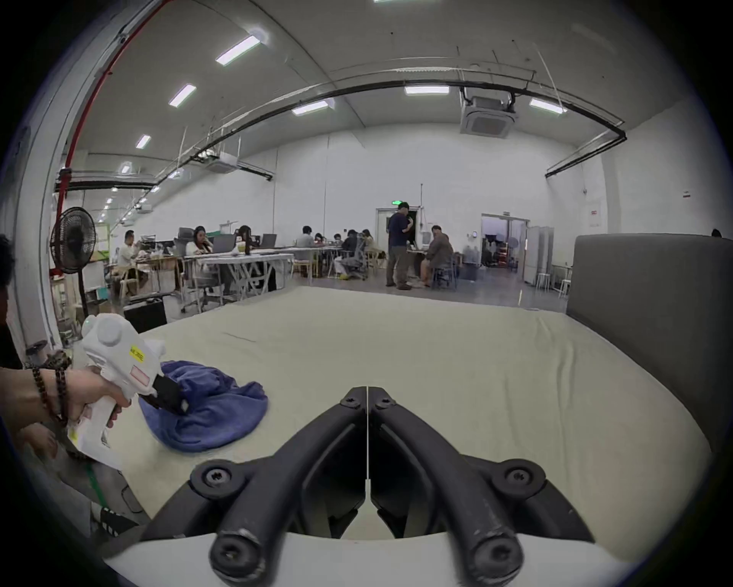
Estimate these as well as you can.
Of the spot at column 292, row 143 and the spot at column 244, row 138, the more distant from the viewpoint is the spot at column 292, row 143.
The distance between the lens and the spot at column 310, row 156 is 728 centimeters.
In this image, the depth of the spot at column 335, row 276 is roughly 528 centimeters.
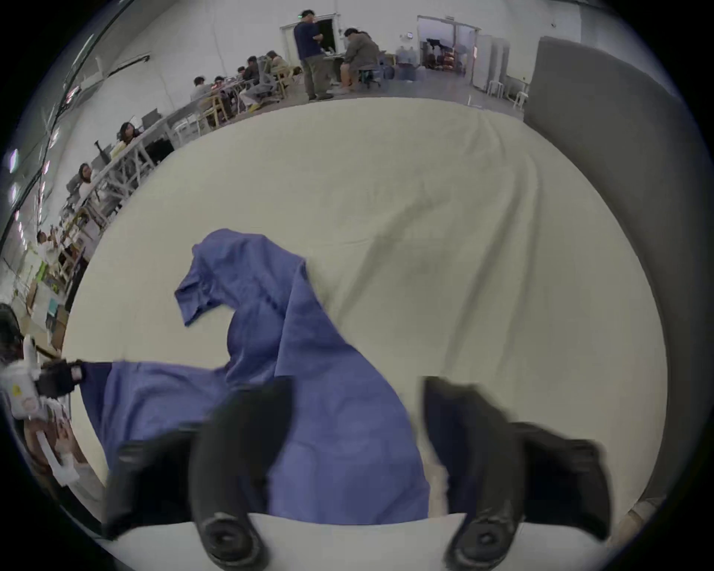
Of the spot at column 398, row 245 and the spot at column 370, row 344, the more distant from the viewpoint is the spot at column 398, row 245.
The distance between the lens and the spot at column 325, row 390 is 17 centimeters.
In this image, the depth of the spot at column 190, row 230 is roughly 32 centimeters.
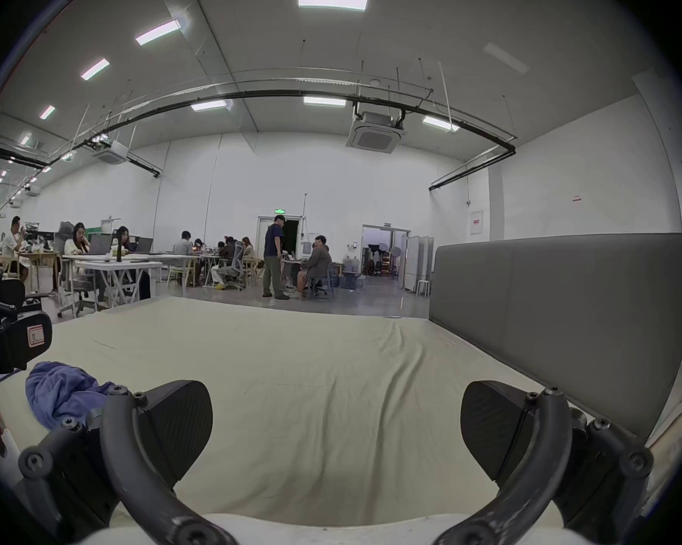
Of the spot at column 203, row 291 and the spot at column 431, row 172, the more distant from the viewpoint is the spot at column 431, row 172.
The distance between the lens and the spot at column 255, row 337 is 88 centimeters.
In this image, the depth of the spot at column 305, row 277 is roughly 425 centimeters.
